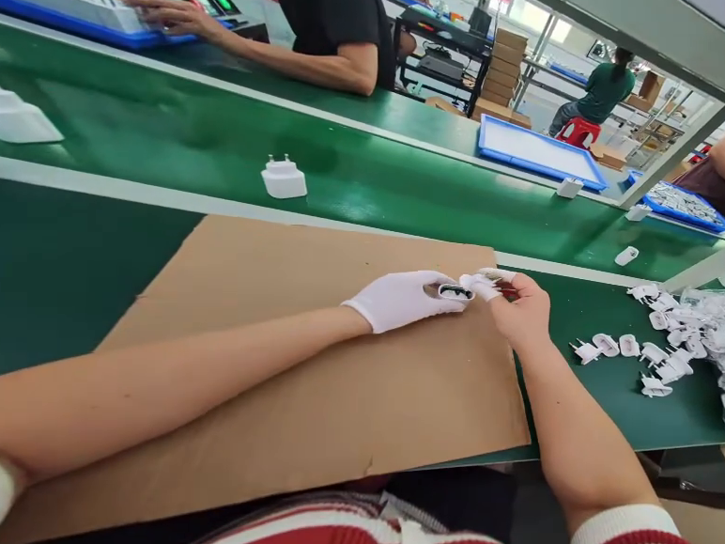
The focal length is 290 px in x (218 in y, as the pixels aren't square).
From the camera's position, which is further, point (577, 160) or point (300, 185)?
point (577, 160)

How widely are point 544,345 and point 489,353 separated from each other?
9.8cm

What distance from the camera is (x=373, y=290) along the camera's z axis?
0.380 metres

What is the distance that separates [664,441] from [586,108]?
135.27 inches

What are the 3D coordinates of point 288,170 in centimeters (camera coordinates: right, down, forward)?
(-9.2, -19.1, 53.5)

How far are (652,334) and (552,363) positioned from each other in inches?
12.04

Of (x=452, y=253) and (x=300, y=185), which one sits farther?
(x=300, y=185)

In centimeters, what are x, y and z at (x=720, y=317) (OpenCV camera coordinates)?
(64.6, 12.5, 33.0)

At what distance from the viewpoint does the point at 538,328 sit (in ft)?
0.930

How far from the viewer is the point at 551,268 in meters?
0.448

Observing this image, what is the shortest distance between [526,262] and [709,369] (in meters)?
0.408

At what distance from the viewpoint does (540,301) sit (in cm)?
29.4

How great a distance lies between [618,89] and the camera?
1.882 m

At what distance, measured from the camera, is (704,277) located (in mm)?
356

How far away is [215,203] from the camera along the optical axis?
564 millimetres

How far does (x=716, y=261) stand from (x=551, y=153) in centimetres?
73.8

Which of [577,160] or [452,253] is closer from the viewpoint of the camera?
[452,253]

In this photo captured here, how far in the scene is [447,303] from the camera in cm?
37.6

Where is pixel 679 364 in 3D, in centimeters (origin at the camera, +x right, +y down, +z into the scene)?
(45.7, 20.3, 29.6)

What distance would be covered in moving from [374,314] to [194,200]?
360 mm

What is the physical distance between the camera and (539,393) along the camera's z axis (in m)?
0.269
